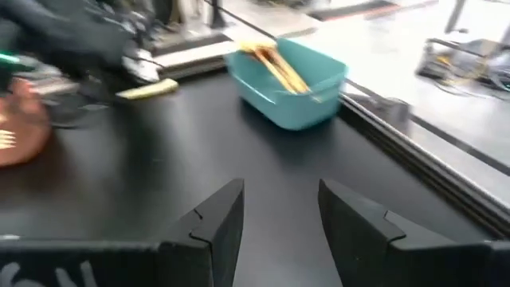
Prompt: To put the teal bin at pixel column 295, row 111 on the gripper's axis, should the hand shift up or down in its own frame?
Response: down

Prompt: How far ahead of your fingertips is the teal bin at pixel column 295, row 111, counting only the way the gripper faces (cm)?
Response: 28.9 centimeters

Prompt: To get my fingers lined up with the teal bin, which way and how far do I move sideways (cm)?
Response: 4.4 centimeters right

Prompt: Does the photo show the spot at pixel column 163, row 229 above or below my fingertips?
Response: below

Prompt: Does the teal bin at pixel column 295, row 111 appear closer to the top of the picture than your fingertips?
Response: yes

